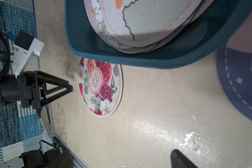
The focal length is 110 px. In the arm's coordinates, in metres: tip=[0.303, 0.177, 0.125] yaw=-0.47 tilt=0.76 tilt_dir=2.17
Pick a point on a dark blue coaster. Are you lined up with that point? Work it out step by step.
Dark blue coaster: at (244, 86)
Spot straight below the gripper: (166, 121)
Error right in the image ≈ 0.083 m
Error up in the image ≈ 0.057 m
Image right, in the arm's axes = (cos(yaw), sin(yaw)) = (cos(-0.47), sin(-0.47)) = (0.892, -0.453)
Image up, in the arm's axes = (-sin(yaw), cos(yaw)) = (0.453, 0.892)
Move = error right · image right + error up · image up = 0.083 · (0.892, -0.453) + 0.057 · (0.453, 0.892) = (0.100, 0.013) m
Goal = tip + move = (0.303, 0.177) + (0.100, 0.013) = (0.403, 0.190) m
Distance to move = √(0.100² + 0.013²) = 0.101 m
Lined up (within 0.02 m)? 0.101 ≥ 0.02, so no
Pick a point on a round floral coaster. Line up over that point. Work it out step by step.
Round floral coaster: at (100, 88)
Spot straight below the gripper: (166, 121)
Error right in the image ≈ -0.166 m
Error up in the image ≈ 0.044 m
Image right, in the arm's axes = (cos(yaw), sin(yaw)) = (cos(-0.47), sin(-0.47)) = (0.892, -0.453)
Image up, in the arm's axes = (-sin(yaw), cos(yaw)) = (0.453, 0.892)
Move = error right · image right + error up · image up = -0.166 · (0.892, -0.453) + 0.044 · (0.453, 0.892) = (-0.128, 0.114) m
Goal = tip + move = (0.303, 0.177) + (-0.128, 0.114) = (0.175, 0.291) m
Distance to move = √((-0.128)² + 0.114²) = 0.171 m
Lined up to begin with (within 0.02 m)? 0.171 ≥ 0.02, so no
